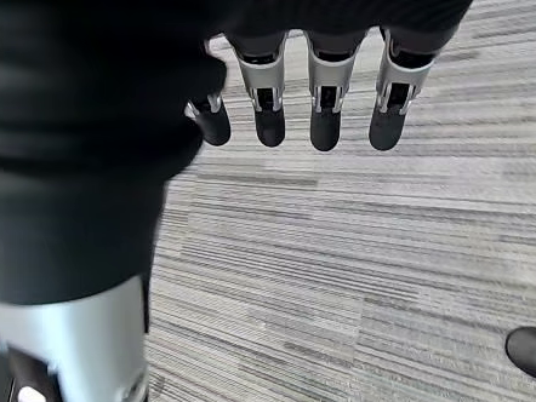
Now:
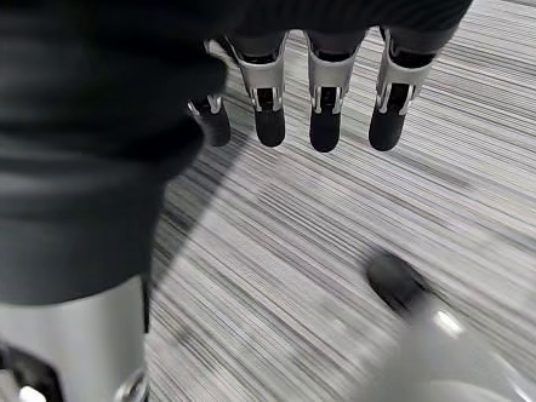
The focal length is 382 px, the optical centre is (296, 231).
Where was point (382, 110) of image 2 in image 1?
on the gripper
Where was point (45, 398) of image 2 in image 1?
on the gripper
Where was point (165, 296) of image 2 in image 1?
hidden
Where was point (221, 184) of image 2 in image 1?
[154, 255]
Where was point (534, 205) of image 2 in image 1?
[351, 179]
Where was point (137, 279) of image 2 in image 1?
on the gripper
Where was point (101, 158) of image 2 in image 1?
on the gripper
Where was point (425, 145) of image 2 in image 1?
[272, 167]
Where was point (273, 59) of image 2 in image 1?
on the gripper
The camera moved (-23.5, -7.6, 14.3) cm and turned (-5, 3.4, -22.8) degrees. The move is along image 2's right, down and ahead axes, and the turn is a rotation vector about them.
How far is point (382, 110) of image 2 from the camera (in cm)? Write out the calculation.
Same point in image 1: it moves with the camera, so can't triangulate
Depth by eye ≈ 16.4 cm
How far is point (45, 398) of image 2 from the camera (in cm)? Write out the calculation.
Same point in image 1: it moves with the camera, so can't triangulate
Depth by eye ≈ 7.4 cm
